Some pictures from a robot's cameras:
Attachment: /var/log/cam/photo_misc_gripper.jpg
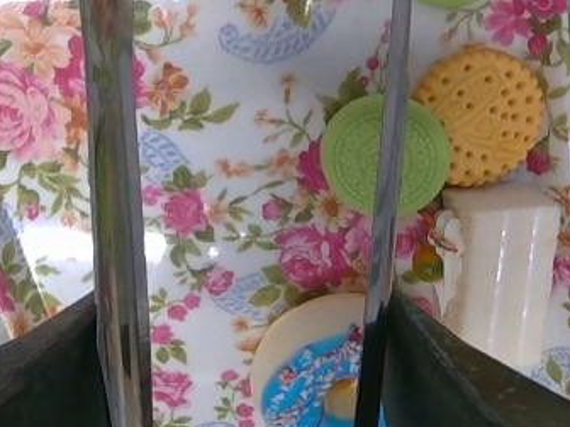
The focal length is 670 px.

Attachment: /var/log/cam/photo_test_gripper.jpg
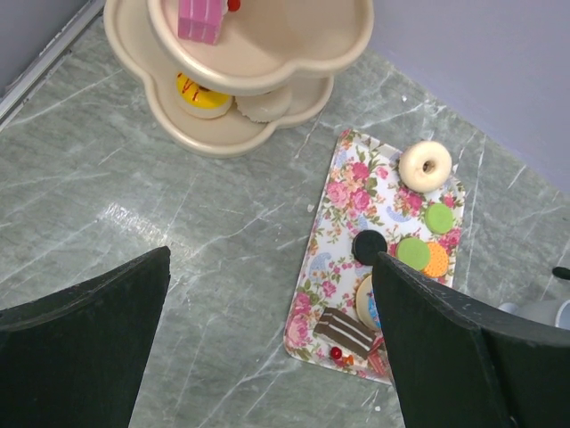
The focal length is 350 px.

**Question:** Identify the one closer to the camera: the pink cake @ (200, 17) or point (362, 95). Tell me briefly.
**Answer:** The nearer one is the pink cake @ (200, 17).

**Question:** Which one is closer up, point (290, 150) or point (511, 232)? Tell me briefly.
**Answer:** Point (290, 150), I think.

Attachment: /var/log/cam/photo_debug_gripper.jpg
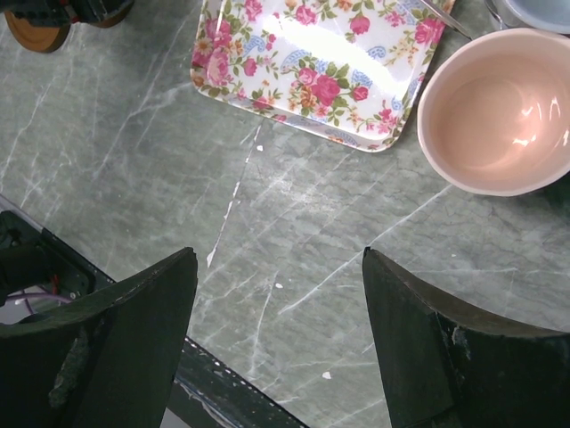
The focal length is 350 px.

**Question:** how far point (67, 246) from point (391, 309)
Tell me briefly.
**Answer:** 20.8 inches or so.

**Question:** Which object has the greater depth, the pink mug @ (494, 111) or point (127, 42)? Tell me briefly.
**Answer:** Point (127, 42) is more distant.

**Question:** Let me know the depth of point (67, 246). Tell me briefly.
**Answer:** 19.6 inches, roughly.

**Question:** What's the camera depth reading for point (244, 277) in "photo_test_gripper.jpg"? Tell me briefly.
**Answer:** The depth is 15.7 inches.

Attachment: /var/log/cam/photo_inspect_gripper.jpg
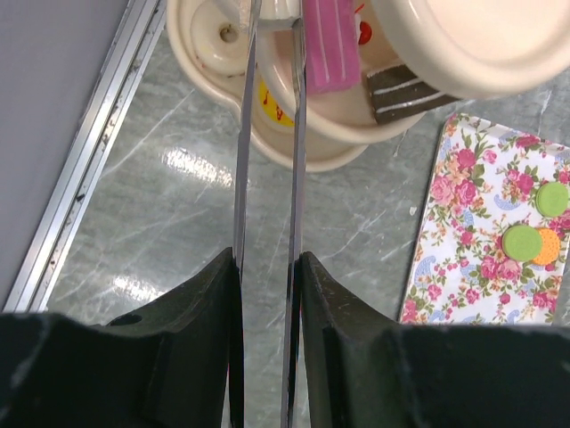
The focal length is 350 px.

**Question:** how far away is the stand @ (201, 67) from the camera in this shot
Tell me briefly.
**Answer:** 13.0 inches, roughly.

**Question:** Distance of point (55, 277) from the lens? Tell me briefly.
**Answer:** Its depth is about 13.1 inches.

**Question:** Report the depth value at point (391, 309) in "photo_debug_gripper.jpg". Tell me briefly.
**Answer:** That's 4.1 inches.

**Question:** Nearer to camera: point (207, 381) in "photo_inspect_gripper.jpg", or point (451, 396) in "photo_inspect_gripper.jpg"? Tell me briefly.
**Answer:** Point (451, 396) in "photo_inspect_gripper.jpg" is closest.

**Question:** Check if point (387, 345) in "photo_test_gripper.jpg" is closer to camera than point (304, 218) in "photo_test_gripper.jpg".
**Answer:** Yes

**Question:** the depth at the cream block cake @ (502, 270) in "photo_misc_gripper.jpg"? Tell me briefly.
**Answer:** The depth is 9.2 inches.

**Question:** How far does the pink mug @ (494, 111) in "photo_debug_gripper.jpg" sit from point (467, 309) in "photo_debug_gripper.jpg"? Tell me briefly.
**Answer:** About 9.1 inches.

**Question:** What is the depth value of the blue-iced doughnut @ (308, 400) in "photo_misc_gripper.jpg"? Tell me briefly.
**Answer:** 9.4 inches or so.

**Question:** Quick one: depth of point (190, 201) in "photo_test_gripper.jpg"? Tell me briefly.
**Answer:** I'd estimate 15.6 inches.

